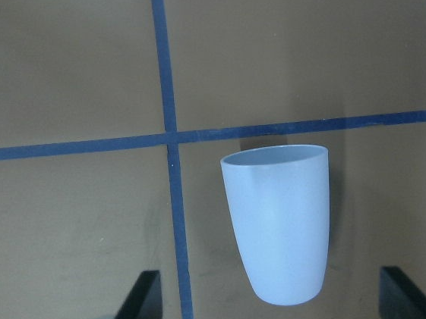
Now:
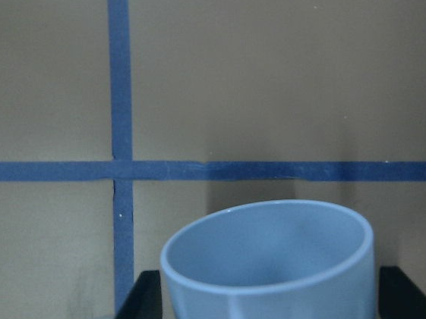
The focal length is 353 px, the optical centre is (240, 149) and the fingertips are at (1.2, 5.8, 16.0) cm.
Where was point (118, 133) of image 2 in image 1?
[167, 116]
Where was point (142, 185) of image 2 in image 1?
[184, 146]
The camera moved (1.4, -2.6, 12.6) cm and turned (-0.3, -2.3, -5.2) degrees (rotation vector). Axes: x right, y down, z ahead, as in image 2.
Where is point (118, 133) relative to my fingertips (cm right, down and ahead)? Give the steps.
Match in image 1: (167, 116)
Lens distortion: small
Corrected for the turn = (167, 116) rotated by (0.3, 2.3, 5.2) degrees = (185, 109)
Disparity in x = 185 − 118 = 67 px
Pixels from centre = 185 − 240 = -55 px
Depth = (focal length × move right − pixels from centre × move ahead) / disparity = (353 × 1.4 − (-55) × 12.6) / 67 = (494.2 − (-693)) / 67 = 1187.2 / 67 = 17.7 cm
Right of the camera = (x − centre x) × depth / focal length = (118 − 240) × 17.7 / 353 = -6.1 cm
Down from the camera = (y − centre y) × depth / focal length = (133 − 149) × 17.7 / 353 = -0.8 cm
From the fingertips = (right, down, depth) − fingertips = (-6.1, -0.8, 17.7) − (1.2, 5.8, 16.0) = (-7.3, -6.6, 1.7) cm
Would the fingertips close on that exact spot? no
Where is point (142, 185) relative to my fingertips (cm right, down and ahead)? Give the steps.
Match in image 1: (184, 146)
Lens distortion: small
Corrected for the turn = (184, 146) rotated by (0.3, 2.3, 5.2) degrees = (199, 140)
Disparity in x = 199 − 142 = 57 px
Pixels from centre = 199 − 240 = -41 px
Depth = (focal length × move right − pixels from centre × move ahead) / disparity = (353 × 1.4 − (-41) × 12.6) / 57 = (494.2 − (-516.6)) / 57 = 1010.8 / 57 = 17.7 cm
Right of the camera = (x − centre x) × depth / focal length = (142 − 240) × 17.7 / 353 = -4.9 cm
Down from the camera = (y − centre y) × depth / focal length = (185 − 149) × 17.7 / 353 = 1.8 cm
From the fingertips = (right, down, depth) − fingertips = (-4.9, 1.8, 17.7) − (1.2, 5.8, 16.0) = (-6.1, -4.0, 1.7) cm
Would the fingertips close on that exact spot? no
